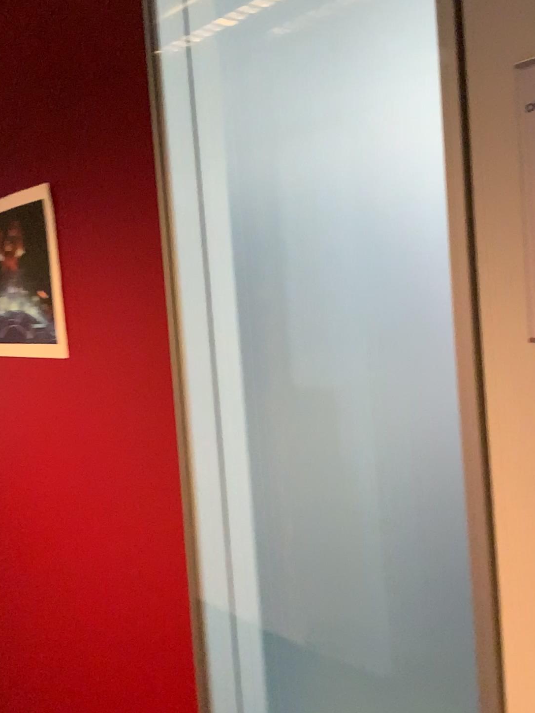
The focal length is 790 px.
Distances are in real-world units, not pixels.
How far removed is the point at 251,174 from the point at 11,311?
2.02 feet

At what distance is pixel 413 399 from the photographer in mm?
777

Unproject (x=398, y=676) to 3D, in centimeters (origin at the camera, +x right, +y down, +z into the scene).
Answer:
(15, 36, 91)

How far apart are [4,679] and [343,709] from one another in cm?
87

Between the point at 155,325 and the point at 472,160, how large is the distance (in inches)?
21.1

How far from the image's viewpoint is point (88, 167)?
44.2 inches

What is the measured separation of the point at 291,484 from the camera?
1.06 metres

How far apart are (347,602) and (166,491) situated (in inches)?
10.9

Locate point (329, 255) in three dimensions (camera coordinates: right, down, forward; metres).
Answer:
(0.07, -0.12, 0.92)

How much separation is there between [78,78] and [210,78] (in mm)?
234

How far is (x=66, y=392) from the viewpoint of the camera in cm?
126

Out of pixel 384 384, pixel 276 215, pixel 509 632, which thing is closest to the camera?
pixel 509 632

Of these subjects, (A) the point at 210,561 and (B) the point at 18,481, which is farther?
(B) the point at 18,481

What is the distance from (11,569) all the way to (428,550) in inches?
39.8

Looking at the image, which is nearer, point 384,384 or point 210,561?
point 384,384

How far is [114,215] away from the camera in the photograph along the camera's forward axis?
109 centimetres

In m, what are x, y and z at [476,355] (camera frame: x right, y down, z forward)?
(0.18, 0.00, 0.66)

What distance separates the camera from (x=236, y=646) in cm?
108

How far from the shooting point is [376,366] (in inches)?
33.8

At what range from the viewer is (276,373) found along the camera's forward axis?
3.44 ft

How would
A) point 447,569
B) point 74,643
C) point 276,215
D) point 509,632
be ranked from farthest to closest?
point 74,643 > point 276,215 > point 447,569 > point 509,632

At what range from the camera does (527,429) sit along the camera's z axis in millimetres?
625

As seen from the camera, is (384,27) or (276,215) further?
(276,215)
